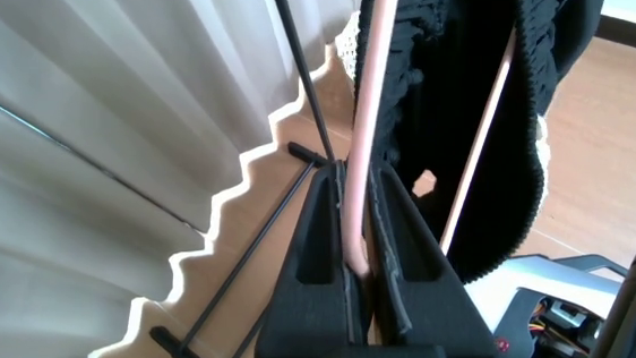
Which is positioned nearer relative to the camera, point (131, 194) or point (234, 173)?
point (131, 194)

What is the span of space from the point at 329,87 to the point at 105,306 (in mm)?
1107

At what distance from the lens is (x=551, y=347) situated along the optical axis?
0.812 meters

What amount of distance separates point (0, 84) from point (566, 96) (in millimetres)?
1573

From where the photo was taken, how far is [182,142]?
106.9 centimetres

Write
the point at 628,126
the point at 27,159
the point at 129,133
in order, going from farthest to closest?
the point at 628,126, the point at 129,133, the point at 27,159

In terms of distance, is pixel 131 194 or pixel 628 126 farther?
pixel 628 126

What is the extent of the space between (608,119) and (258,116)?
1.191 metres

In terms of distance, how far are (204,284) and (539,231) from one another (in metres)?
1.088

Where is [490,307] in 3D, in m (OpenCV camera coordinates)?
(0.384, 0.287, 0.808)

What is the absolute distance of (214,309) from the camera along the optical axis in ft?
3.943

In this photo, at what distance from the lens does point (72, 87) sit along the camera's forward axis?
75.7 centimetres

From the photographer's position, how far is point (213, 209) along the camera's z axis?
4.384 ft

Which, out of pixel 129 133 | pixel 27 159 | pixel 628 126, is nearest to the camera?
pixel 27 159

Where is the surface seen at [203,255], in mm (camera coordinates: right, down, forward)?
(-405, 270, 1303)

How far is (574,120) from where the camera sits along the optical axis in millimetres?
1247

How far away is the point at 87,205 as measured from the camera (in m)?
0.886

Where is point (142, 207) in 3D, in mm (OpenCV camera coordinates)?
(-482, 79, 1015)

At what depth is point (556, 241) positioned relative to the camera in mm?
1081

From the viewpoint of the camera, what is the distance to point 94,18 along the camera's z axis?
731mm

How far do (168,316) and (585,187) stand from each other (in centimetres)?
141.0

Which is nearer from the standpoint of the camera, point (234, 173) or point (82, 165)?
point (82, 165)

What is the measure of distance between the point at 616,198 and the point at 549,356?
59.3cm
